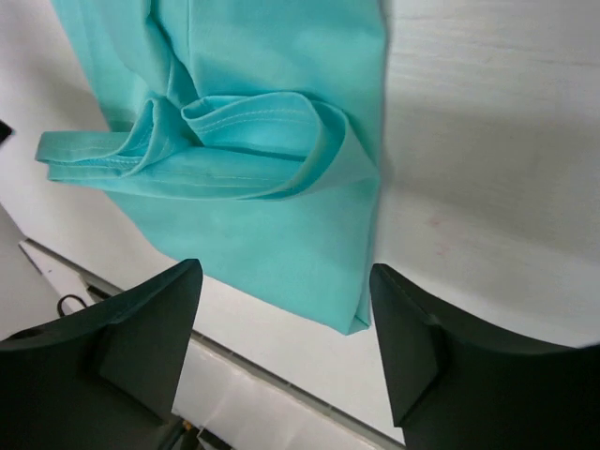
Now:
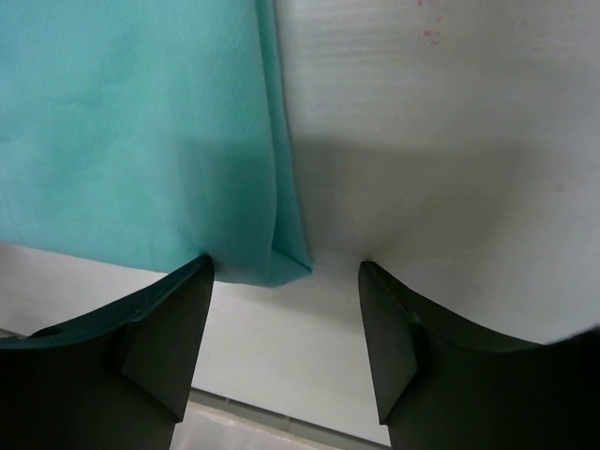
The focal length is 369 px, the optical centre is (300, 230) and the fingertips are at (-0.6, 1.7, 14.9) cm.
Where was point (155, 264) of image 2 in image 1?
[280, 304]
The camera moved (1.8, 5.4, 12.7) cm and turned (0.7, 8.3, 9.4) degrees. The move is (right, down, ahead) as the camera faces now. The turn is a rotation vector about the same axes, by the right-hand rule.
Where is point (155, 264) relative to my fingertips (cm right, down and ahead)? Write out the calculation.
Same point in image 1: (280, 304)
Lens distortion: small
Without the rotation = (280, 304) rotated by (-0.7, -8.3, -9.4) degrees = (239, 317)
Disparity in x = 239 - 155 = 84 px
Pixels from centre = 239 - 300 = -61 px
Depth = (focal length * move right - pixels from centre * move ahead) / disparity = (369 * 1.8 - (-61) * 12.7) / 84 = (664.2 - (-774.7)) / 84 = 1438.9 / 84 = 17.1 cm
Right of the camera = (x - centre x) * depth / focal length = (155 - 300) * 17.1 / 369 = -6.7 cm
Down from the camera = (y - centre y) * depth / focal length = (264 - 230) * 17.1 / 369 = 1.6 cm
Offset = (right, down, depth) - fingertips = (-6.7, 1.6, 17.1) - (-0.6, 1.7, 14.9) = (-6.1, -0.1, 2.2) cm
Between the fingers? no
